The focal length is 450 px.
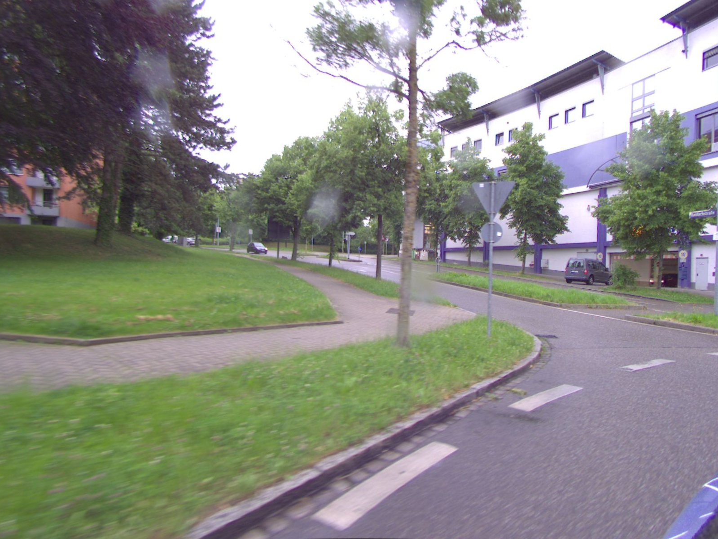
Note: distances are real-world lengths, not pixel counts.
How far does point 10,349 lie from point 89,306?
2033 mm

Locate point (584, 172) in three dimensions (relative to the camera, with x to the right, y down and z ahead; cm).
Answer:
(2013, -831, 3952)

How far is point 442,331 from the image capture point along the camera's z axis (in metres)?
8.29

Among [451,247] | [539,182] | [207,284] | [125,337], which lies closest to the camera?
[125,337]

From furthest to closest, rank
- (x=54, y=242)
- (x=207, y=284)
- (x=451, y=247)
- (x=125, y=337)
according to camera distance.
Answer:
(x=451, y=247)
(x=54, y=242)
(x=207, y=284)
(x=125, y=337)

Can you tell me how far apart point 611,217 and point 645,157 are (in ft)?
13.4

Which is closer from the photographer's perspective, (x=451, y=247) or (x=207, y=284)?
(x=207, y=284)

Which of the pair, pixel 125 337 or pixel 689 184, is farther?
pixel 689 184

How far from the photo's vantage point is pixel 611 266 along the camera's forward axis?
104 ft

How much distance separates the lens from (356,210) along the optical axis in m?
19.7

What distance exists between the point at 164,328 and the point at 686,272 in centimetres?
3530

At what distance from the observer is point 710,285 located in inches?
1175

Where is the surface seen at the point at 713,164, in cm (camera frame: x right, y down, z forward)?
(2379, -678, 2970)

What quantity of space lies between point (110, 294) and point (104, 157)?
17461mm

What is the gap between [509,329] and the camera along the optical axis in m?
9.30

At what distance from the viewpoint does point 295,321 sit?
29.8ft

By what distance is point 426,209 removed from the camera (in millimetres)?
50480

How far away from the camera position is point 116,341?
6228mm

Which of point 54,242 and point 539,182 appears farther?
point 539,182

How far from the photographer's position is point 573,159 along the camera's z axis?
133ft

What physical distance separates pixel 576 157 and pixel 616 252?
29.4ft

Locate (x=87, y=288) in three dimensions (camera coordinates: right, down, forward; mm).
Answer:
(-5513, 362, 9086)

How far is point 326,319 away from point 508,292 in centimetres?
1270
